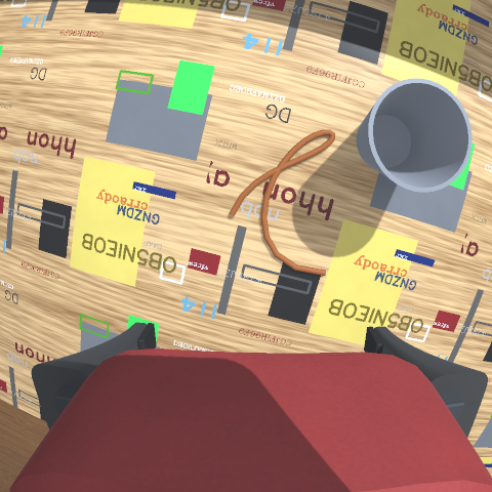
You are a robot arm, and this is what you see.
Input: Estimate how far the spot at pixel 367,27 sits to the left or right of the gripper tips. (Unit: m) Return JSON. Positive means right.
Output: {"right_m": 0.091}
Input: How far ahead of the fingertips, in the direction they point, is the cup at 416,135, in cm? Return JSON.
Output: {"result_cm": 17.2}
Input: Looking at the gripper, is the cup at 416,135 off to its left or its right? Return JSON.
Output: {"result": "right"}
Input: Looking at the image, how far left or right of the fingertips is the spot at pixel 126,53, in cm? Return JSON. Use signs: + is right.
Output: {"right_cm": -12.2}
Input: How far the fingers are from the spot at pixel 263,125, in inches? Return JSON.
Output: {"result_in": 8.3}
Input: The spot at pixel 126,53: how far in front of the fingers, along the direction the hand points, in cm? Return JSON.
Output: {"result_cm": 19.8}
